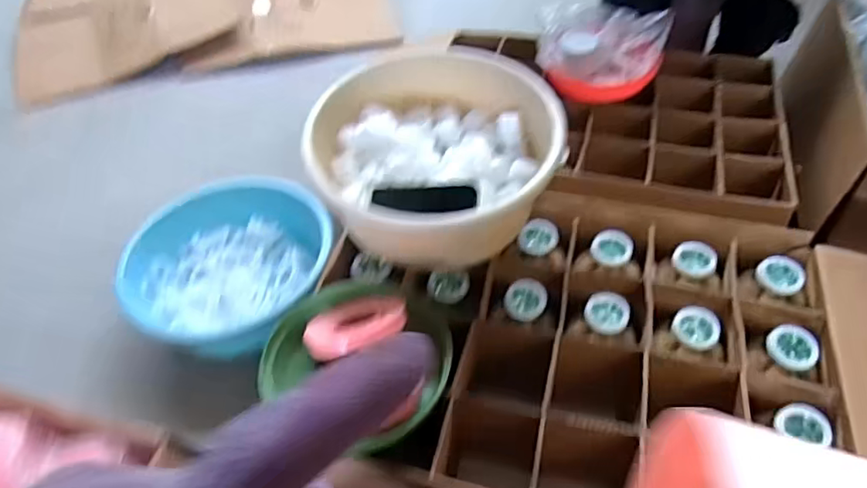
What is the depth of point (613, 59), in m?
1.122
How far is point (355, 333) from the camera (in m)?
0.730
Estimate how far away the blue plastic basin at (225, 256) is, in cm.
108.1
